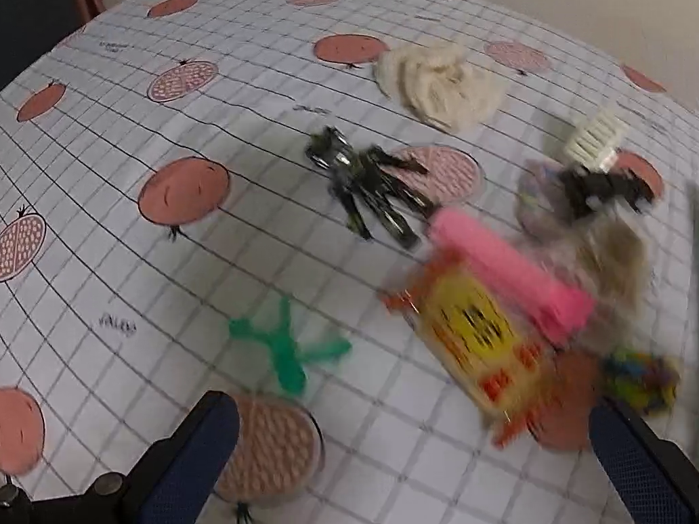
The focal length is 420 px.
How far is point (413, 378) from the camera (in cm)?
21.8
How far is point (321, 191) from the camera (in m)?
0.268
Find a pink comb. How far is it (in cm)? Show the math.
Location: (557, 307)
Edge pixels: (442, 210), (580, 327)
Size in pixels = √((580 − 442)² + (327 − 210)²) = 181 px
Physical size ≈ 10.5 cm
Depth = focal length × physical size ÷ size in pixels = 420 × 10.5 ÷ 181 = 24.4 cm
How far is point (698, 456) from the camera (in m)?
0.212
